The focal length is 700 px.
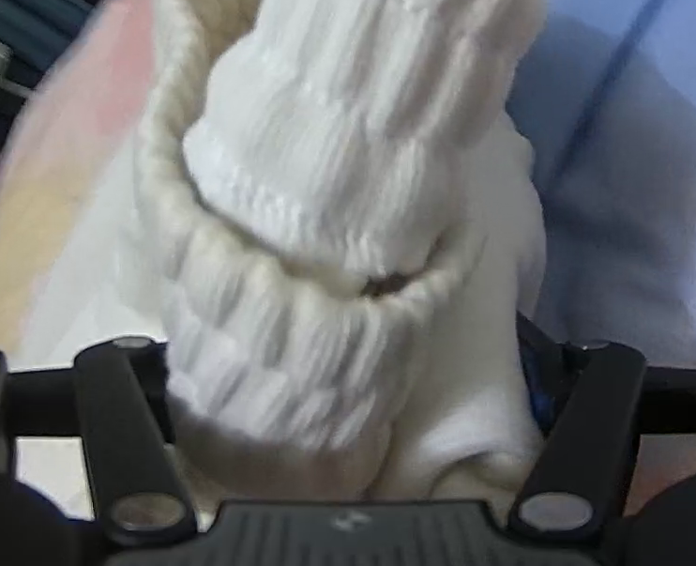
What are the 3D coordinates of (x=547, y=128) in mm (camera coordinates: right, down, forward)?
(64, -48, 212)

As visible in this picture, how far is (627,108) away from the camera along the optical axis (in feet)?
0.64

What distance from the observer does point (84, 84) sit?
597 mm

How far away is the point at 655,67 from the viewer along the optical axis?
18.9cm

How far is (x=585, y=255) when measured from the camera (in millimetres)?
196

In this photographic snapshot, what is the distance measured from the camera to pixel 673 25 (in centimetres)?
18.8

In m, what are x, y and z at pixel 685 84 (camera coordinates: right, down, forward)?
(0.099, -0.054, 0.180)

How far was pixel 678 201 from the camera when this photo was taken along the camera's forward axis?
176mm

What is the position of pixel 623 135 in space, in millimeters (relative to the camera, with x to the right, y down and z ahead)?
(82, -42, 193)

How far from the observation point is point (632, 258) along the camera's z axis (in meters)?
0.18

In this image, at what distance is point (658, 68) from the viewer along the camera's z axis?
0.19m

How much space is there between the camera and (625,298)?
0.18m
